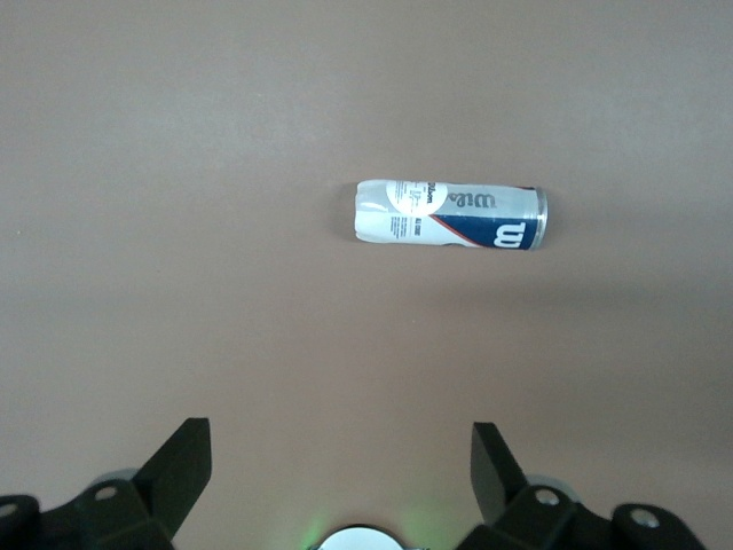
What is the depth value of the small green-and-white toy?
small green-and-white toy not found
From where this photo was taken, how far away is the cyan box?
cyan box not visible
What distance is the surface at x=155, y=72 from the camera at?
approx. 0.546 m
